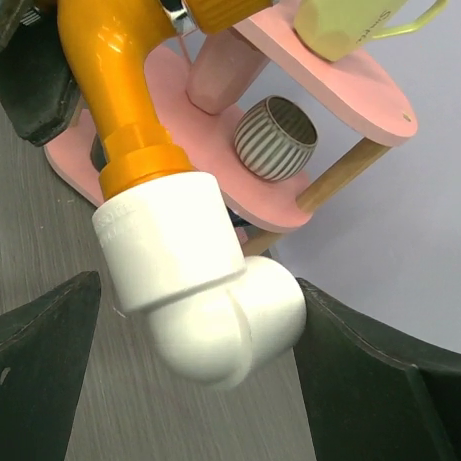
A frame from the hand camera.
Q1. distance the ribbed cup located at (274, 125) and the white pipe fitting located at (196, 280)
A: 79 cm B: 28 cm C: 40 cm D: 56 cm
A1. C: 40 cm

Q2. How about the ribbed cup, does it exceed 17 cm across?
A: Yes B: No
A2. B: No

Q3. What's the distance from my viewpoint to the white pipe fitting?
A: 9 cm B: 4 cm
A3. A: 9 cm

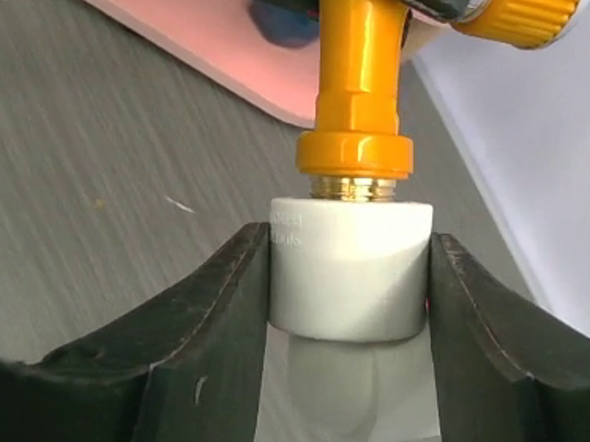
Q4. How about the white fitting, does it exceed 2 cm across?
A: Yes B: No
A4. A: Yes

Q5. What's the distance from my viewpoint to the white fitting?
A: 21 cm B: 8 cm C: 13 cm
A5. C: 13 cm

